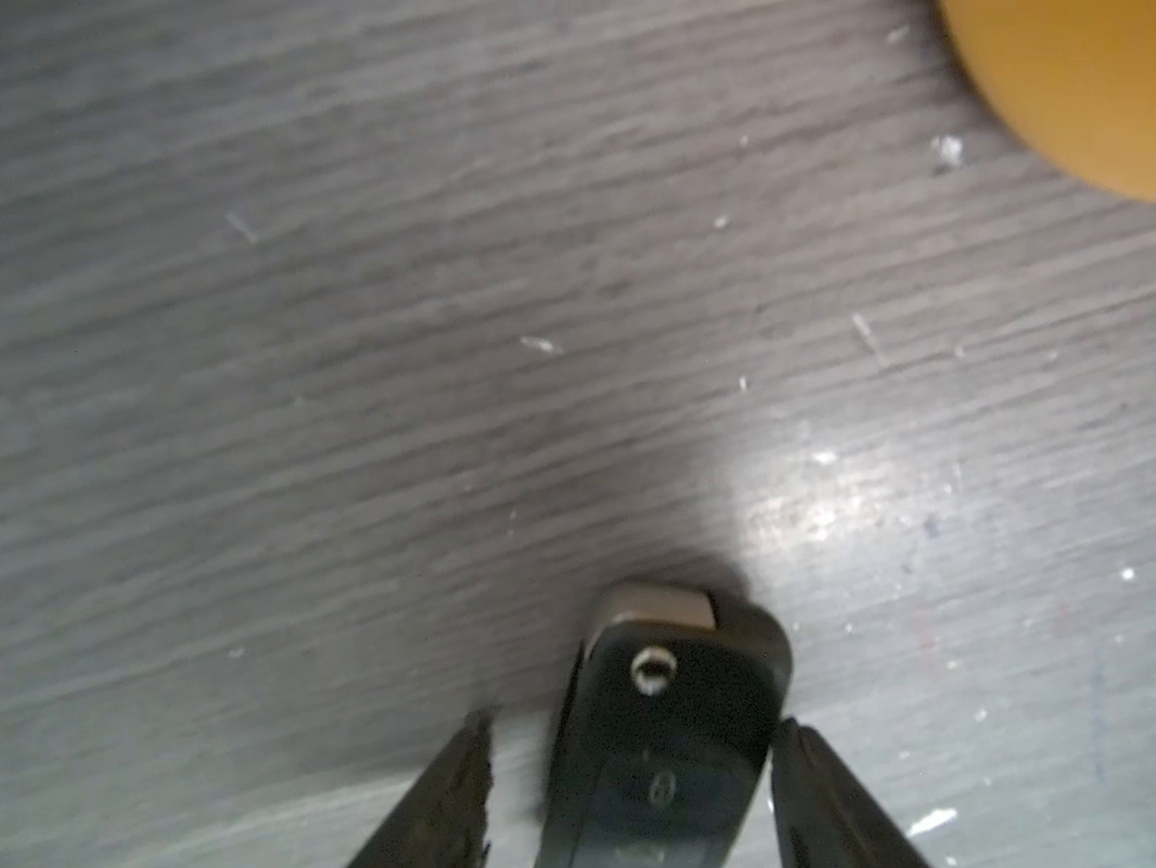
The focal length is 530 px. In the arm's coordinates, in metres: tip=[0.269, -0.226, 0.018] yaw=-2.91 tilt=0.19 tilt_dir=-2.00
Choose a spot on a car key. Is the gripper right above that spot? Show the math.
Car key: at (662, 768)
Going straight down, the gripper lands at: (624, 762)
Error right in the picture ≈ 0.004 m
Error up in the picture ≈ 0.011 m
Picture right, in the arm's axes = (cos(yaw), sin(yaw)) = (cos(-2.91), sin(-2.91)) = (-0.973, -0.230)
Picture up, in the arm's axes = (-sin(yaw), cos(yaw)) = (0.230, -0.973)
Move = error right × picture right + error up × picture up = 0.004 × (-0.973, -0.230) + 0.011 × (0.230, -0.973) = (-0.001, -0.012) m
New position = tip + move = (0.269, -0.226) + (-0.001, -0.012) = (0.268, -0.238) m
Length of the move = √((-0.001)² + (-0.012)²) = 0.012 m
Lined up (within 0.02 m)? 0.012 < 0.02, so yes
